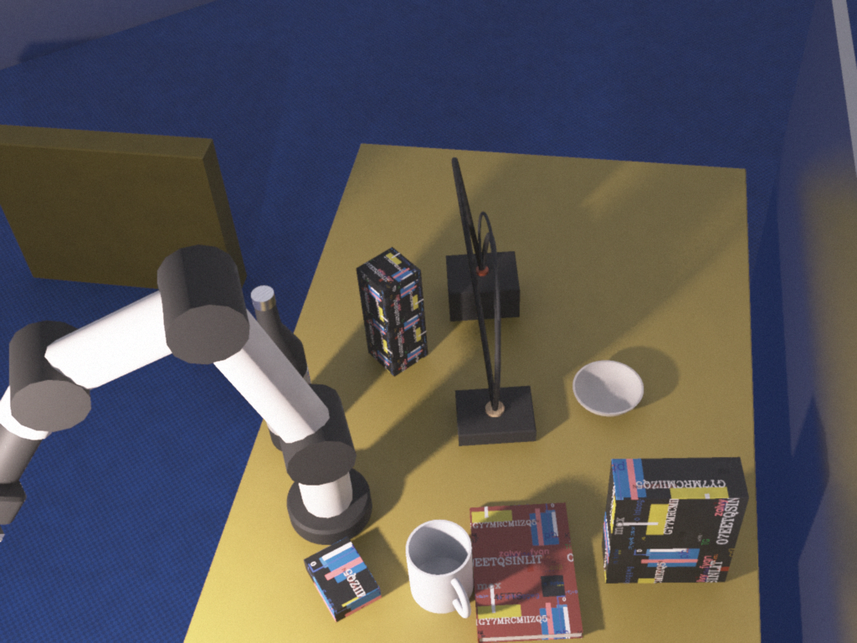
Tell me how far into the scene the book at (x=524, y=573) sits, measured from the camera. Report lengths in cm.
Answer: approximately 142 cm
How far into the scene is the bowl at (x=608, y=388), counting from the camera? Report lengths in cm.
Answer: approximately 164 cm
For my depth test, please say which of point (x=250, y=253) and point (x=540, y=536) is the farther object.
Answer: point (x=250, y=253)
